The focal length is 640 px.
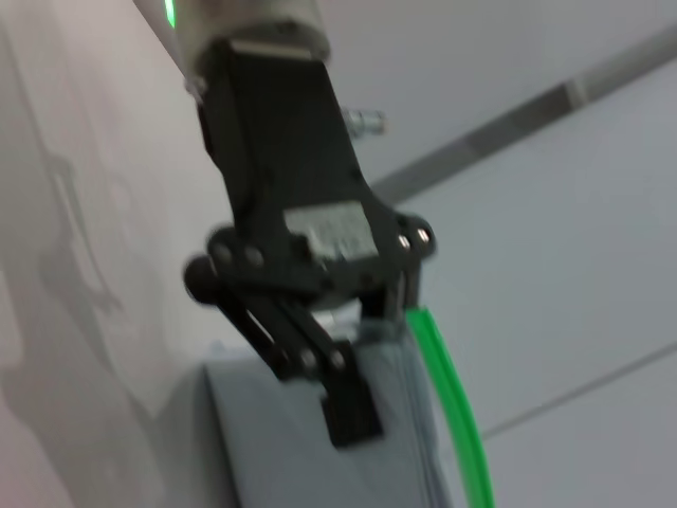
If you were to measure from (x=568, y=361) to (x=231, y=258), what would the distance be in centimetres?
76.2

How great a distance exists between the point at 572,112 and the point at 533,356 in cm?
44.6

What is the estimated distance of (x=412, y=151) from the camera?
1047 mm

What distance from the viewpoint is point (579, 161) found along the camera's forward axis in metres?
1.048

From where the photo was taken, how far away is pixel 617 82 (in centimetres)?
108.3

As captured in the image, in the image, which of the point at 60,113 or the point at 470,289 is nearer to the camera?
the point at 60,113

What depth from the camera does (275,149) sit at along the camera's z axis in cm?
26.0

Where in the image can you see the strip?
(456, 402)

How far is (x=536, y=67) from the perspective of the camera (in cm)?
99.4

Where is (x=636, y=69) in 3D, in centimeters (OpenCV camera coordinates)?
(48.1, -30.9, 107.2)

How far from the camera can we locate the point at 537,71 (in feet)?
3.290

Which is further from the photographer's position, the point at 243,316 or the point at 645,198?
the point at 645,198

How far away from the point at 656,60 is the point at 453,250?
46.4 centimetres

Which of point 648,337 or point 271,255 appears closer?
point 271,255

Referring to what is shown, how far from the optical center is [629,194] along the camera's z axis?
98.9 cm

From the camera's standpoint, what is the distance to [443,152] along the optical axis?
107.1 centimetres

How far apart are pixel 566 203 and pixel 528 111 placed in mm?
170

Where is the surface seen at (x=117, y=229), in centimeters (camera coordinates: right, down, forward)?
(-13.5, -1.6, 38.3)

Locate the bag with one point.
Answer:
(295,455)
